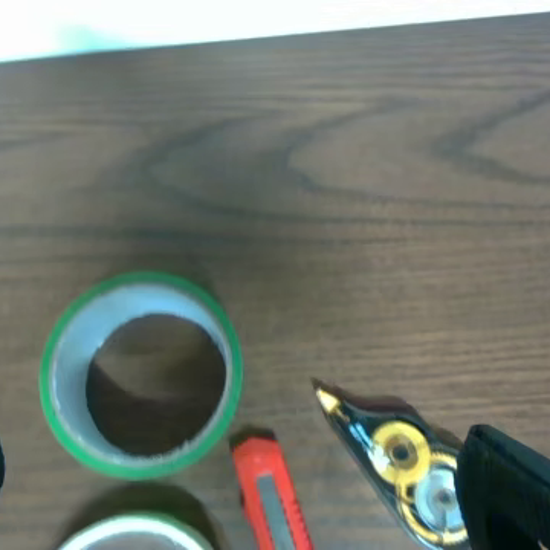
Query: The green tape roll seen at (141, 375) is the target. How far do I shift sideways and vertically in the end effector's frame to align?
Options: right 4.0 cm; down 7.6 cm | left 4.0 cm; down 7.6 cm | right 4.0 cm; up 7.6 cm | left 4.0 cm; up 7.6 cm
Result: left 4.0 cm; down 7.6 cm
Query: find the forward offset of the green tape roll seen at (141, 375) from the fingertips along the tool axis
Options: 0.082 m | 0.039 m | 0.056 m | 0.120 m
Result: 0.120 m
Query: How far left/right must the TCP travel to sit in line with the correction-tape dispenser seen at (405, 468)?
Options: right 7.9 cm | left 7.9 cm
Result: right 7.9 cm
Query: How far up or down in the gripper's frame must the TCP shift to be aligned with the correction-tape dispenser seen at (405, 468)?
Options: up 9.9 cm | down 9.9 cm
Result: down 9.9 cm
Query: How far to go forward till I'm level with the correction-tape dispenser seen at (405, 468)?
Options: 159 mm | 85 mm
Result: 85 mm
